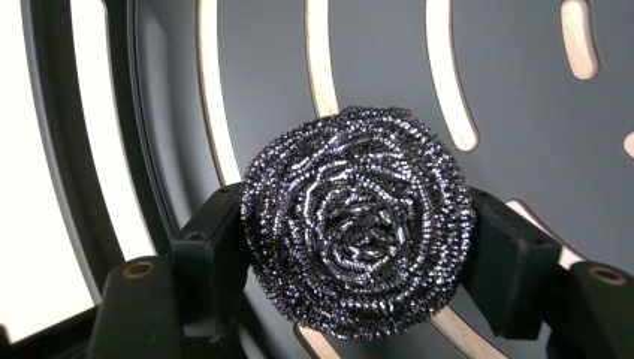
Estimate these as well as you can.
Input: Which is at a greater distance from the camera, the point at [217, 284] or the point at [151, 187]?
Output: The point at [151, 187].
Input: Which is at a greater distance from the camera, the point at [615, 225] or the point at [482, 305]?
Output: The point at [615, 225].
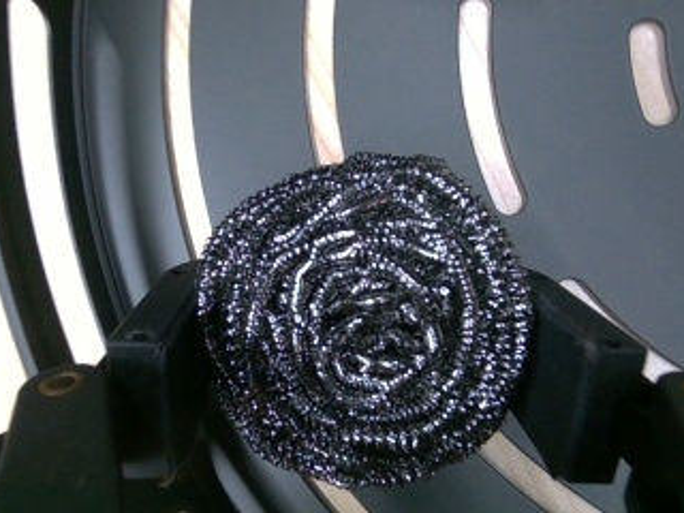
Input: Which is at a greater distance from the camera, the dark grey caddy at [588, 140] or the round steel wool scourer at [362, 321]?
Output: The dark grey caddy.
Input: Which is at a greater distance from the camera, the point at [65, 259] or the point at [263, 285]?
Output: The point at [65, 259].
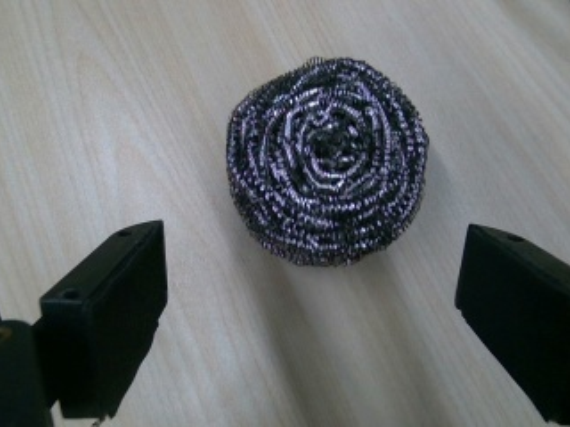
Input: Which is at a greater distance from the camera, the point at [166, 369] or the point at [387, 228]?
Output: The point at [166, 369].
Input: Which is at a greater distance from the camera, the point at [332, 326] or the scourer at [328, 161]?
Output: The point at [332, 326].
